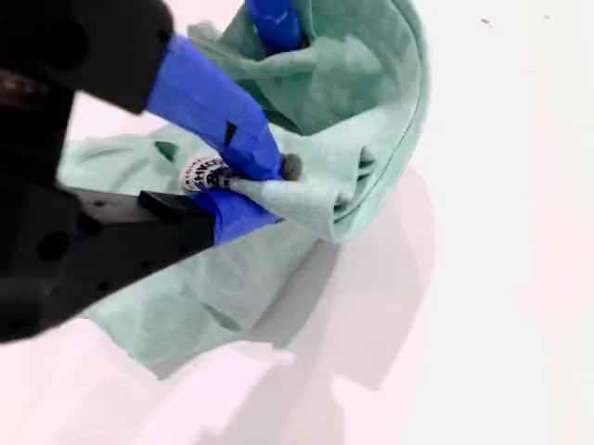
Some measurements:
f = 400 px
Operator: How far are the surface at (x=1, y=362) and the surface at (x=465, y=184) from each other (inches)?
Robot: ~9.6in.
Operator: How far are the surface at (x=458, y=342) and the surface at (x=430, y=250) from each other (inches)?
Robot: ~1.5in.
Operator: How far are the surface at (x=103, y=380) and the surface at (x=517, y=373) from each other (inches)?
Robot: ~6.8in.
